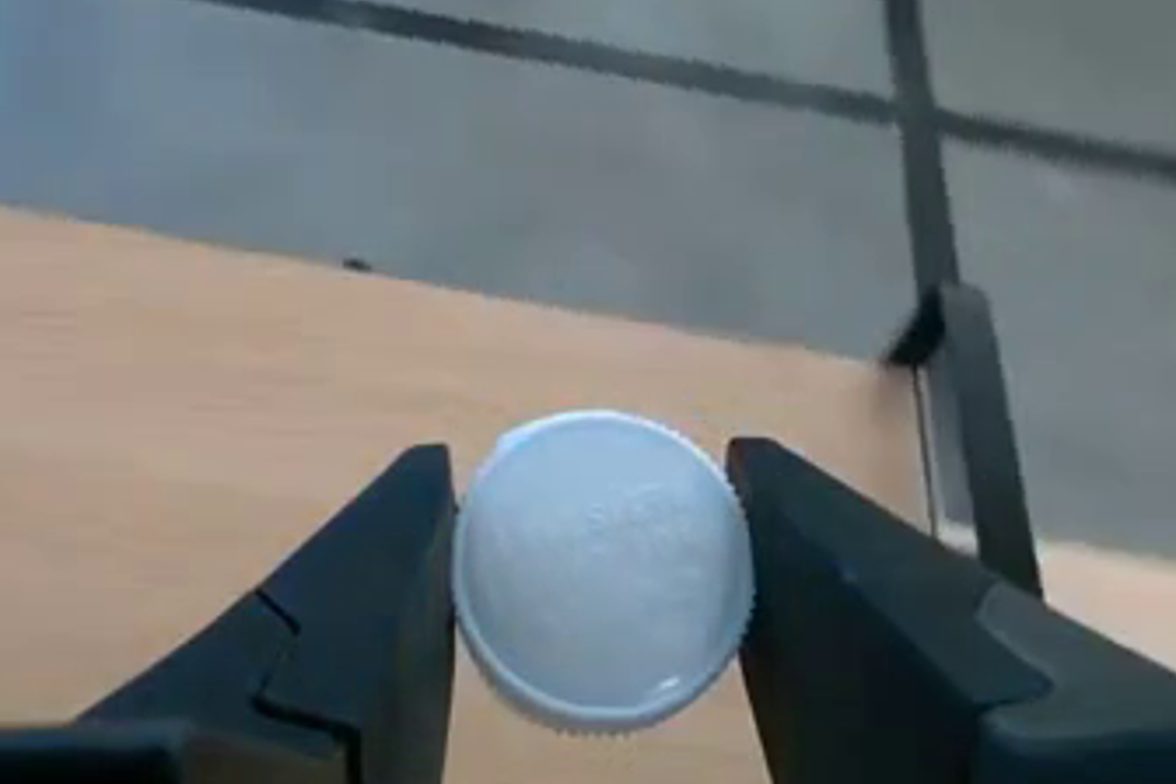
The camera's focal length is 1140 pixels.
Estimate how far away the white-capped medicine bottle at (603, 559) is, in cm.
9.3
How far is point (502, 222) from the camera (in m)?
1.625
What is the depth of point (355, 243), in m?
1.565
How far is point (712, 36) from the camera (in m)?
1.968
